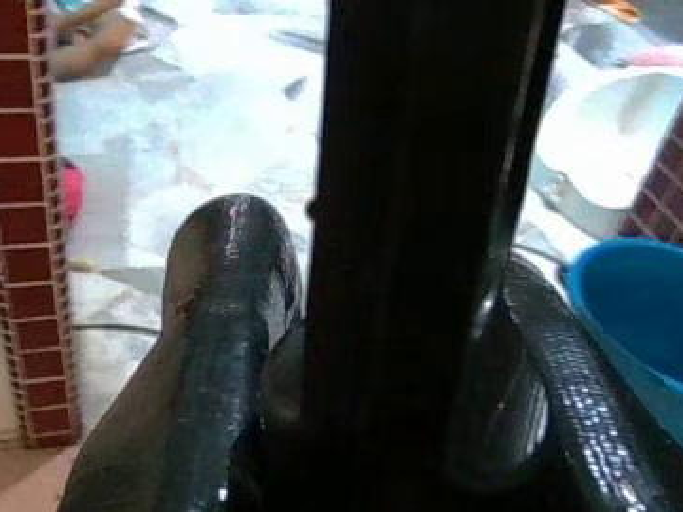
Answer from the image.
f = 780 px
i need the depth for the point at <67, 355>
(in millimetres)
Its depth is about 829 mm.
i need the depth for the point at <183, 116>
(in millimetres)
Its depth is about 1450 mm.
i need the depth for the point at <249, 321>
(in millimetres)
Its depth is about 72 mm.
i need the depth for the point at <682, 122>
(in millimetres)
Its depth is about 1073 mm.
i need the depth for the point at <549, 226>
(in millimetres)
Its depth is about 1369 mm.
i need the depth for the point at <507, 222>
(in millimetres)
Its depth is about 67 mm.
